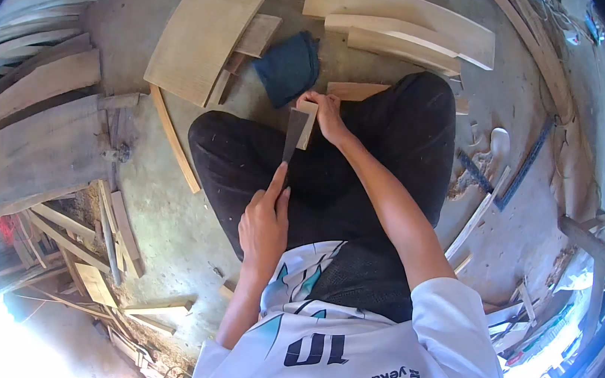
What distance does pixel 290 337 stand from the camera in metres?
0.289

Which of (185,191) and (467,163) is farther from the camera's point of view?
(185,191)

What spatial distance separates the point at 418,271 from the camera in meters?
0.253

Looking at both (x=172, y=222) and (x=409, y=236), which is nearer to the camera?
(x=409, y=236)

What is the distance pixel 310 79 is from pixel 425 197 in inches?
15.27

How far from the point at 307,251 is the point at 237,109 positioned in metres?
0.419

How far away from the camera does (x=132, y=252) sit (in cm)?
80.8

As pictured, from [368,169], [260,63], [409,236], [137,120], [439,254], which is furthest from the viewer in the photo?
[137,120]

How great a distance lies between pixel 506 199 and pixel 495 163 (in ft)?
0.446

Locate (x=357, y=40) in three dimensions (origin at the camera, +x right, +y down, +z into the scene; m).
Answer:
(0.130, -0.349, 0.447)

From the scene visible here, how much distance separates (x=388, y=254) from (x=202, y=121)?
0.442 meters

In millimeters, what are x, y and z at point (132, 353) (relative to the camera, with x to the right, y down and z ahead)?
(-1479, 1420, 1187)

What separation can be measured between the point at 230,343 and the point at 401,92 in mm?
543

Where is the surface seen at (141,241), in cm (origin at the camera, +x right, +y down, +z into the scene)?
(-68.3, 21.9, 78.5)

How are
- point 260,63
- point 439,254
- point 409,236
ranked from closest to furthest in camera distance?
point 439,254 < point 409,236 < point 260,63

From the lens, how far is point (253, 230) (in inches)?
13.27

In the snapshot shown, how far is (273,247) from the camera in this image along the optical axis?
333 mm

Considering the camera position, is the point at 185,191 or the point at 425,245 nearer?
the point at 425,245

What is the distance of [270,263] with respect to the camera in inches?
13.09

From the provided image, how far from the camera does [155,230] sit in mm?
751

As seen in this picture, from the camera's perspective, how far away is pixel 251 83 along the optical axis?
0.553 meters

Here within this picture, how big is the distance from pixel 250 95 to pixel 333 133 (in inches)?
11.38

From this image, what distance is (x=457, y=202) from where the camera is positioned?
1.873 feet
